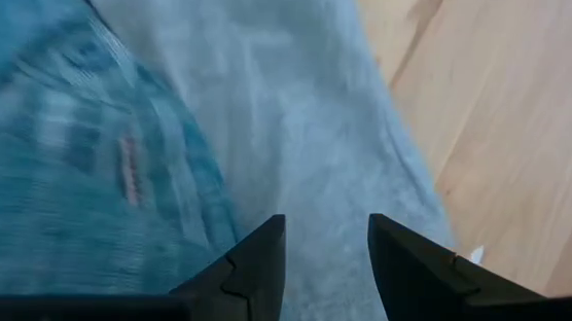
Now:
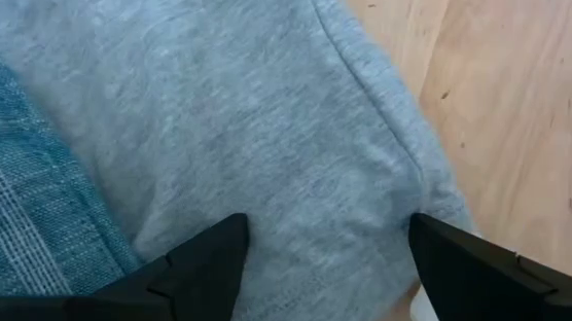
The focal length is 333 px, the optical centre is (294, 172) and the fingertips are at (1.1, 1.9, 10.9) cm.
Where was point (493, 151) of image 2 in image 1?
[472, 233]
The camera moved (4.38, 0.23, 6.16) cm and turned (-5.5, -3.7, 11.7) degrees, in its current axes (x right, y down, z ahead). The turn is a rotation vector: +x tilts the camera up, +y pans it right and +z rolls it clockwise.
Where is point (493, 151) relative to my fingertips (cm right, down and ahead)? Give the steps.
In image 1: (472, 233)
Lens distortion: small
Corrected for the turn = (472, 233) rotated by (5.5, 3.7, -11.7) degrees = (505, 162)
Disparity in x = 505 - 493 = 12 px
Pixels from centre = 505 - 294 = 211 px
Depth = (focal length * move right - pixels from centre * move ahead) / disparity = (333 * 4.38 - 211 * 6.16) / 12 = (1458.54 - 1299.76) / 12 = 158.78 / 12 = 13.2 cm
Right of the camera = (x - centre x) * depth / focal length = (493 - 294) * 13.2 / 333 = 7.9 cm
Down from the camera = (y - centre y) * depth / focal length = (151 - 172) * 13.2 / 333 = -0.8 cm
Offset = (right, down, depth) - fingertips = (7.9, -0.8, 13.2) - (1.1, 1.9, 10.9) = (6.8, -2.7, 2.3) cm
If I closed now, would that point be between the fingertips? no
